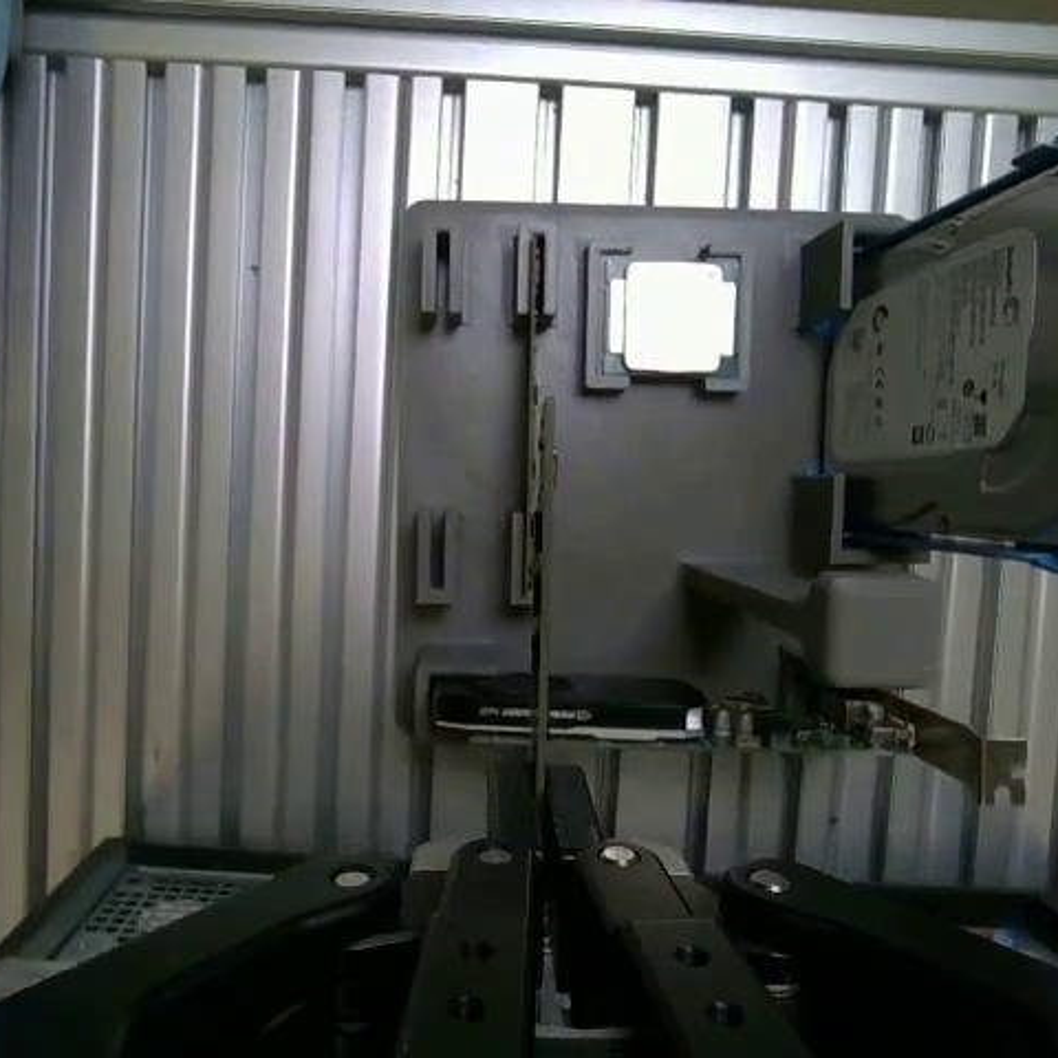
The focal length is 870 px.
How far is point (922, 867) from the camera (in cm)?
37.1
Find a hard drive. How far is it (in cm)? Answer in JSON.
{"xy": [997, 373], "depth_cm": 24.5}
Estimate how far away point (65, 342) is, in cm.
35.2
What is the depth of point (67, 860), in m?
0.362
